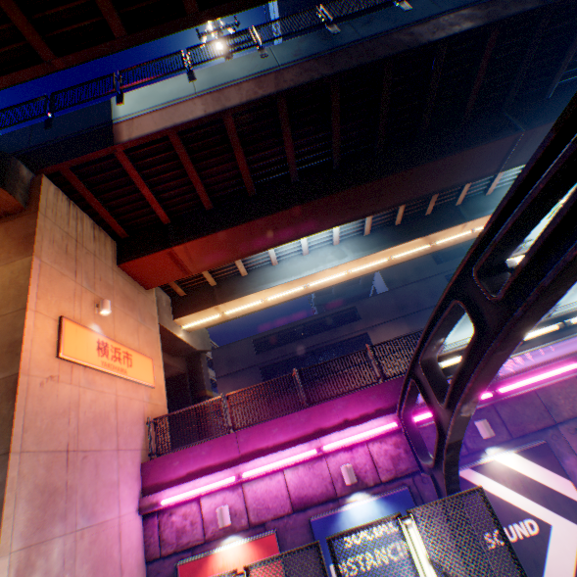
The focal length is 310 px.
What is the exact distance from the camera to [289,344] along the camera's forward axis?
31623mm

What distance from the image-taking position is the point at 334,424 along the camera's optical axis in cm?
905

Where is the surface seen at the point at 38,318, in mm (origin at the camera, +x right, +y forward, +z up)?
(-5803, 7186, -701)

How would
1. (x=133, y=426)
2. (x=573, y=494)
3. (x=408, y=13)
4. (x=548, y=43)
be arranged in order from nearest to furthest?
(x=573, y=494)
(x=133, y=426)
(x=408, y=13)
(x=548, y=43)

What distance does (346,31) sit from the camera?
10.3 m

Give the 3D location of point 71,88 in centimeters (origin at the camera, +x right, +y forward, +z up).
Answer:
(-767, 1082, 705)

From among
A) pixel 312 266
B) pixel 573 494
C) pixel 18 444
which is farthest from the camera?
pixel 312 266

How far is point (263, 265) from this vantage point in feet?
56.5

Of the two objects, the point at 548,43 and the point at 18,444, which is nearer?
the point at 18,444

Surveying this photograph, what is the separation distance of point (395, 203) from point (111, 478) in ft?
44.4

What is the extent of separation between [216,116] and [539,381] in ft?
37.6

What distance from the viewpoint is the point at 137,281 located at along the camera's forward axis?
1279 cm

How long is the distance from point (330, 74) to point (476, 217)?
1174cm

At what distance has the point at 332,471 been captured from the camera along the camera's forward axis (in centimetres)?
852

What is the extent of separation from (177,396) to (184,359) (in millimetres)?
2278

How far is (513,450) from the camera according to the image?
8.14 meters

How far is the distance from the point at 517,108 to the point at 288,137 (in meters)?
9.51

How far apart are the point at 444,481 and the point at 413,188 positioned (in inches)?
418

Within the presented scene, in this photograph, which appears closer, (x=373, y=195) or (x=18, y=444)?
(x=18, y=444)

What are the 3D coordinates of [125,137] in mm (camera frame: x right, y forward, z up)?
(-4973, 9425, 4614)

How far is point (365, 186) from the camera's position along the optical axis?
1196 centimetres

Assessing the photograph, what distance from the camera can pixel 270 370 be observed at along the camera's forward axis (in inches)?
1251

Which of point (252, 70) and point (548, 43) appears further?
point (548, 43)
